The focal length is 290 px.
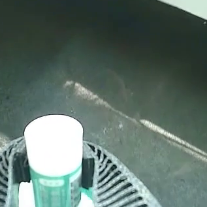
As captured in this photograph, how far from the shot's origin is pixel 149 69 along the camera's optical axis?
395 millimetres

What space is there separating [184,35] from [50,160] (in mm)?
351

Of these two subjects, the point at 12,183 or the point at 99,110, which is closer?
the point at 12,183

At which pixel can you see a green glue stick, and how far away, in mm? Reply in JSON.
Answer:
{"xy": [53, 197], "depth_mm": 119}

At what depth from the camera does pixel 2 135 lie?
35.4 centimetres

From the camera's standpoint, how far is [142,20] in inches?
17.05

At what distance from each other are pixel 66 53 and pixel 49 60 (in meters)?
0.03

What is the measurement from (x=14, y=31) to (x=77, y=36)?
0.316 feet

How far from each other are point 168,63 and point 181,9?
3.77 inches

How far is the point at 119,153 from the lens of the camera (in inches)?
13.50

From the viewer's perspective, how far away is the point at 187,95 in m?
0.38

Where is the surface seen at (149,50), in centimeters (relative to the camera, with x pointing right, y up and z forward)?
(6.3, 7.2, 40.9)

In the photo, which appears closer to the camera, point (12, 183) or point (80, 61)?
point (12, 183)

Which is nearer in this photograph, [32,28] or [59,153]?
[59,153]

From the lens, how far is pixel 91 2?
45.3 centimetres

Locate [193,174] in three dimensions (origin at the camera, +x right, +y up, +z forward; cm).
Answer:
(9.8, -7.7, 33.3)

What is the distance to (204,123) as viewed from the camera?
359mm

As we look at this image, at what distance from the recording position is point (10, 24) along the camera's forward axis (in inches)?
17.25
